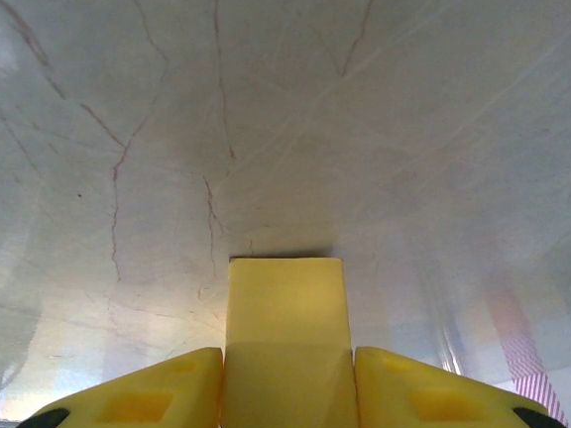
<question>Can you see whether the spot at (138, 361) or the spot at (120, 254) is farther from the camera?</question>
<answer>The spot at (138, 361).</answer>
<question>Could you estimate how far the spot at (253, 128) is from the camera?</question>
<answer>62 mm.</answer>
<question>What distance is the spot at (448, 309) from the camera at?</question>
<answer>179 mm.</answer>
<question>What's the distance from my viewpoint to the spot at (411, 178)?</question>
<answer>79 mm.</answer>
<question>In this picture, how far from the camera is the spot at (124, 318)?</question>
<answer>140 mm.</answer>
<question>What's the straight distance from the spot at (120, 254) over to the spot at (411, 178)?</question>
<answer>70 mm.</answer>
